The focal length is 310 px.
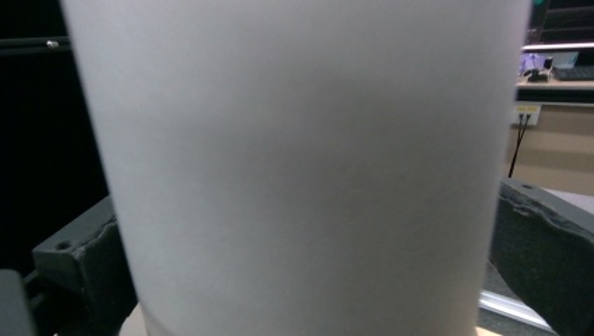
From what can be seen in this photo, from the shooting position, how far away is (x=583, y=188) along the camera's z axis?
1170 millimetres

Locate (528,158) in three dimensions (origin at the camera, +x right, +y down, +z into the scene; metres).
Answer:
(0.945, -0.036, 1.225)

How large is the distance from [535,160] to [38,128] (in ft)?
5.734

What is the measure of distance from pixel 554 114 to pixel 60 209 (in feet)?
5.791

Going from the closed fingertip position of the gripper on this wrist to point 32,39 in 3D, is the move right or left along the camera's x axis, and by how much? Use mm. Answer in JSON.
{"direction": "left", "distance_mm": 713}

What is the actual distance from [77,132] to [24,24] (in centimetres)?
31.1

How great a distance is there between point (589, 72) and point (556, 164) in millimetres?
374

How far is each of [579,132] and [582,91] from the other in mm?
457

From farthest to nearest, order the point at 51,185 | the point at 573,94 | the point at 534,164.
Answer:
the point at 534,164 → the point at 51,185 → the point at 573,94

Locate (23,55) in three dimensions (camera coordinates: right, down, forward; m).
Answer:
(-0.725, -0.299, 0.805)

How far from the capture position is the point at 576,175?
1.166 meters

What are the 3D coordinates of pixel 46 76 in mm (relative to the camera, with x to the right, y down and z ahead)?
(-707, -260, 858)

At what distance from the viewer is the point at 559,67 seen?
1278 millimetres

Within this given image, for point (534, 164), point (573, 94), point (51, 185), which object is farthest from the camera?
point (534, 164)

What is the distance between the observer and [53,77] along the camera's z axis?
873 mm

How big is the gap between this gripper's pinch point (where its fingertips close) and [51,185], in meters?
1.130

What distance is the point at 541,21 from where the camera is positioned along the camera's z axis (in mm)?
1268

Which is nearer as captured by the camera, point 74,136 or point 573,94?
point 573,94

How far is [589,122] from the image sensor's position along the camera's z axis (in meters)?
1.092

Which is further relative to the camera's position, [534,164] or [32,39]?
[534,164]

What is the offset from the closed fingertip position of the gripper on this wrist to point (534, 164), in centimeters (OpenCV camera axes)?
(95.7, -2.0, 111.0)

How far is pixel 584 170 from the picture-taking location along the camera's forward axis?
1147 mm

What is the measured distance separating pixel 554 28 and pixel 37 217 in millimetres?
2041

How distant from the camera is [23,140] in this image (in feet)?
2.818

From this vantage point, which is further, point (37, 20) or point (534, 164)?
point (534, 164)

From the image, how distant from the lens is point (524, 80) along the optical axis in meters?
1.182
